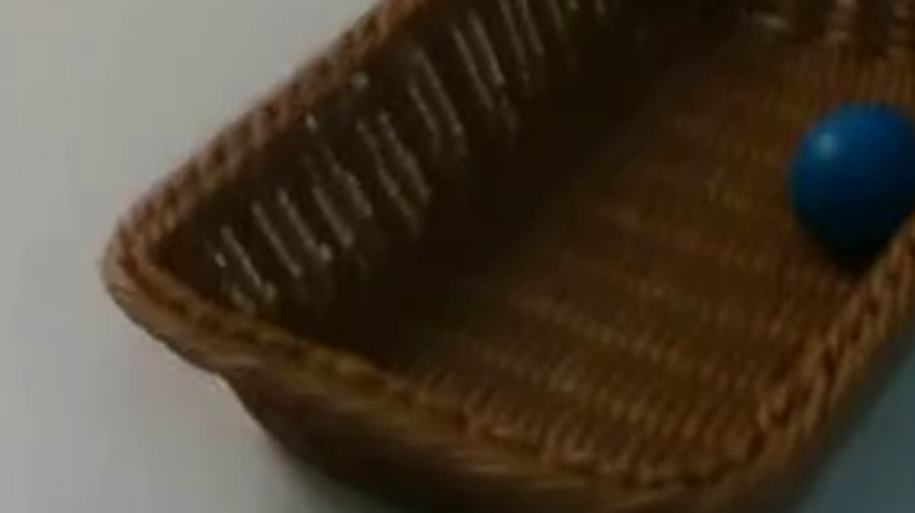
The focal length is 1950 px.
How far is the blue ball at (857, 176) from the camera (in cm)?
57.0
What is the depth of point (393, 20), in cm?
58.5
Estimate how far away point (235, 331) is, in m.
0.50
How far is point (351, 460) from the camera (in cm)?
53.6
